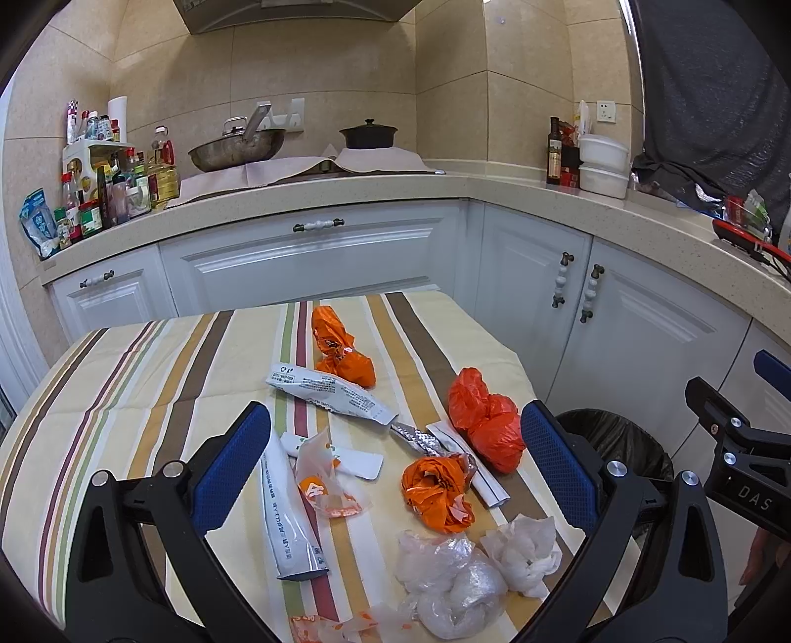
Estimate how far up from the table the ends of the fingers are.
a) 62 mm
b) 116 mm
b)
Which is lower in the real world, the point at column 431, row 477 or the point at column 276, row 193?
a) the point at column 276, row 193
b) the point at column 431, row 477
b)
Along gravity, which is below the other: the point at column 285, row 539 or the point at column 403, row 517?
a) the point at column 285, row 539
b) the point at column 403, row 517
b)
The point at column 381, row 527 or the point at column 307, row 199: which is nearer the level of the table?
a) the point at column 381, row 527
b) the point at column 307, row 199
a)
